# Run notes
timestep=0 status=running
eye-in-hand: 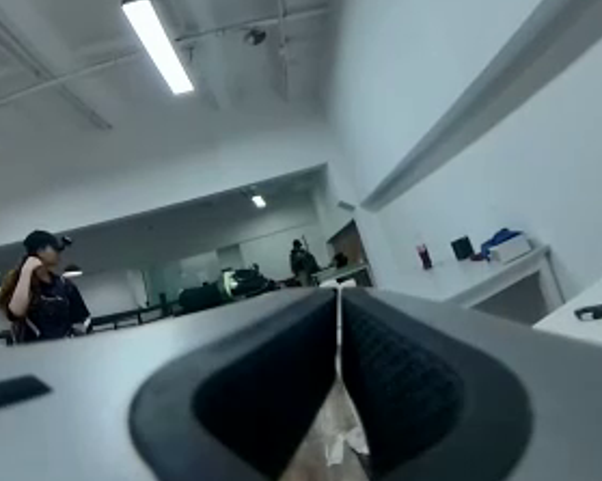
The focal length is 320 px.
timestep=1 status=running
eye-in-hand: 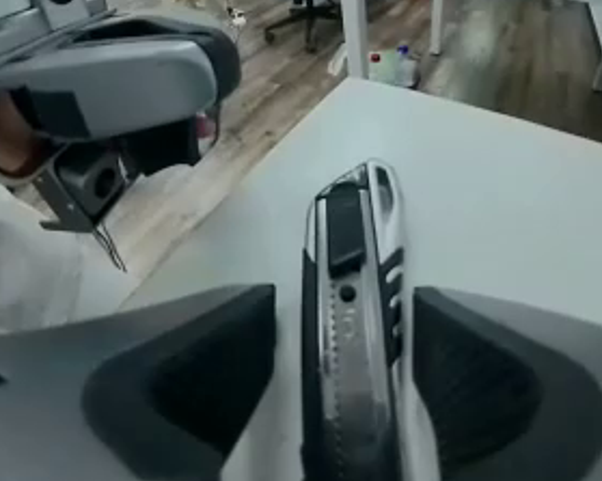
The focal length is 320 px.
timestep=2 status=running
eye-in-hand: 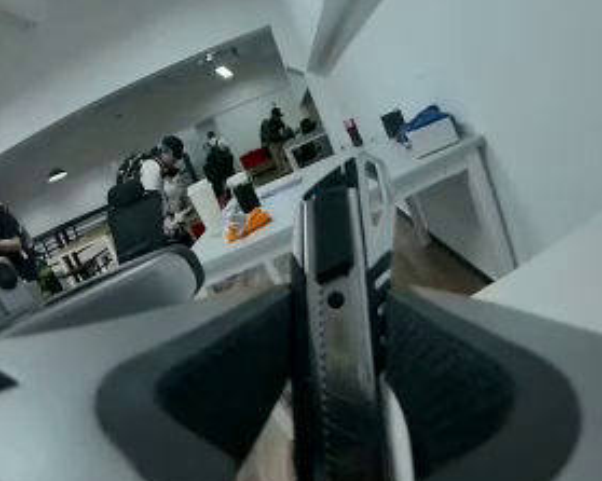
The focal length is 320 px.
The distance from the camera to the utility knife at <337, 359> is 0.4 feet.
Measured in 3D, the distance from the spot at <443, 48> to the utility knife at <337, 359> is 3.2 feet.
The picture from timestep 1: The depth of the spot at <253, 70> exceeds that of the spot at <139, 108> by 5.4 feet.
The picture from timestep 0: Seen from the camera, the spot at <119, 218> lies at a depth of 12.7 feet.
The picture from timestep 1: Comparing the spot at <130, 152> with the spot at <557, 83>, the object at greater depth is the spot at <557, 83>.
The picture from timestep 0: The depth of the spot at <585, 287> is 3.5 feet.
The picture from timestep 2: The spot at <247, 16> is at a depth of 9.3 feet.
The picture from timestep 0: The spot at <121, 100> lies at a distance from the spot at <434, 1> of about 12.6 feet.
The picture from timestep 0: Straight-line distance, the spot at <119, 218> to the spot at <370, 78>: 11.1 feet.
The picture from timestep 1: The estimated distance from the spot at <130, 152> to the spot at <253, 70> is 6.0 feet.
